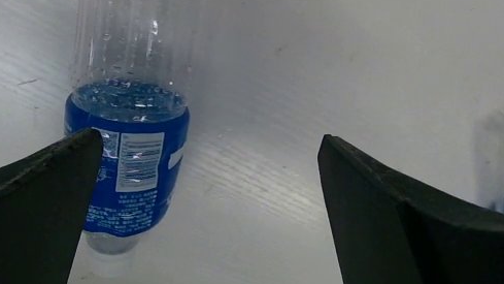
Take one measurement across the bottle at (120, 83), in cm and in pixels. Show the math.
True span ≈ 7.0 cm
Endpoints: (72, 79), (188, 89)
Span in pixels = √((188 - 72)² + (89 - 79)²) = 116 px
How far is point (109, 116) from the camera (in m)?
0.19
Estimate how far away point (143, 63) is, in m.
0.24
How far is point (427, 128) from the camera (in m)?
0.30
